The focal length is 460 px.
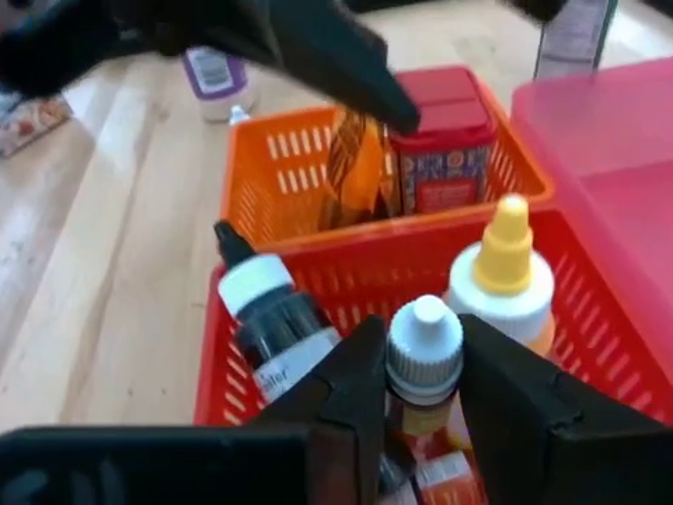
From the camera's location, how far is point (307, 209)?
29.2cm

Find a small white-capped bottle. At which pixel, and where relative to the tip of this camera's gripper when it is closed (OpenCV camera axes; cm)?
[424, 355], offset (-0.4, 0.0, -2.4)

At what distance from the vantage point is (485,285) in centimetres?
10.8

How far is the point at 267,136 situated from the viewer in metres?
0.27

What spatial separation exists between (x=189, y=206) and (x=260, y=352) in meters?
0.19

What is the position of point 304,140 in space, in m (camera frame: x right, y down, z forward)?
(-0.018, -0.066, 0.274)

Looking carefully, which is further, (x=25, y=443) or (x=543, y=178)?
(x=543, y=178)

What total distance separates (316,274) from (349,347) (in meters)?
0.11

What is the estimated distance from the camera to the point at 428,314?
8.3cm

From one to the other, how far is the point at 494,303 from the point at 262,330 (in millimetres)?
86

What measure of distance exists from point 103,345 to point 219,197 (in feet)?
0.40

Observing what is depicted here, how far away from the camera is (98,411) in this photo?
0.727 feet

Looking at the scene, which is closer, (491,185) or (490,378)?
(490,378)

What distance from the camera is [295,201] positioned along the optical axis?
0.970 feet

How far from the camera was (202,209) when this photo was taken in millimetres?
315

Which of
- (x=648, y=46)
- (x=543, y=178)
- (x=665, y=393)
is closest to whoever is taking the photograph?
(x=665, y=393)

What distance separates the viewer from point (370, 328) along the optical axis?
0.315 ft

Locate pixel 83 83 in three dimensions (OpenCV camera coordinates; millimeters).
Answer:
(-260, -174, 490)
